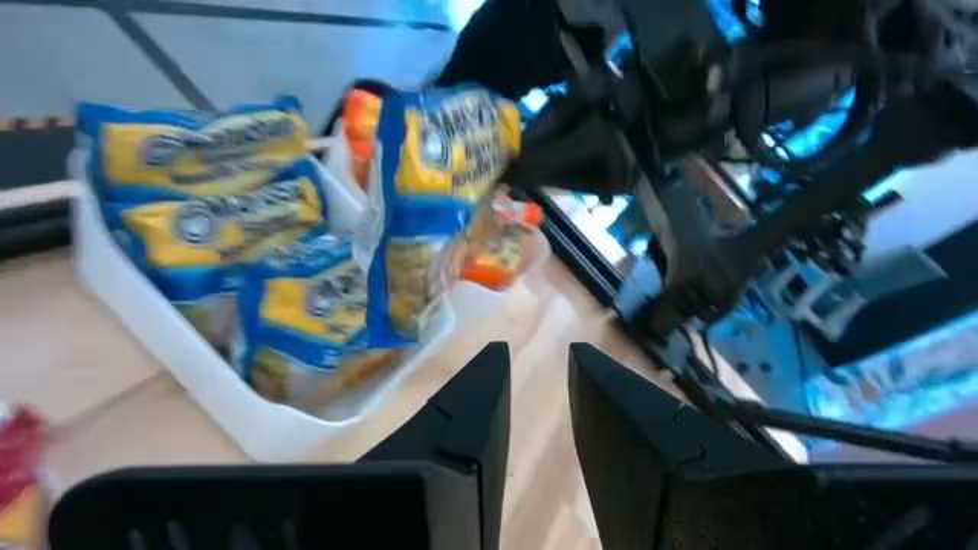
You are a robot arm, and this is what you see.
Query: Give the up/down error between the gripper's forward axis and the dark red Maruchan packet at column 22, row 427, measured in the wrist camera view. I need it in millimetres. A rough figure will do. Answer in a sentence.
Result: Jog 36 mm down.
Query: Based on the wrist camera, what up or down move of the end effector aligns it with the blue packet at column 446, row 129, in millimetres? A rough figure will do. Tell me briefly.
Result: Approximately 43 mm up.
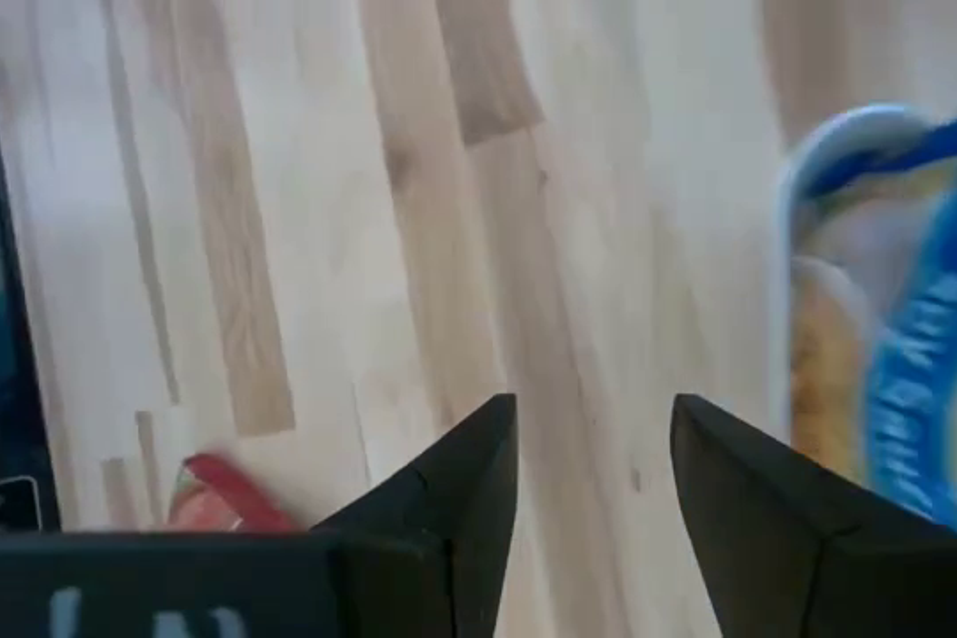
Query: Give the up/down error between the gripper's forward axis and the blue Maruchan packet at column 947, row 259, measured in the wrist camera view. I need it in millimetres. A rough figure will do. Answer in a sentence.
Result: Jog 7 mm up.
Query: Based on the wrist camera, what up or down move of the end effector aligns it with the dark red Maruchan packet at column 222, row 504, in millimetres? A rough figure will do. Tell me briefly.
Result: Approximately 134 mm down.
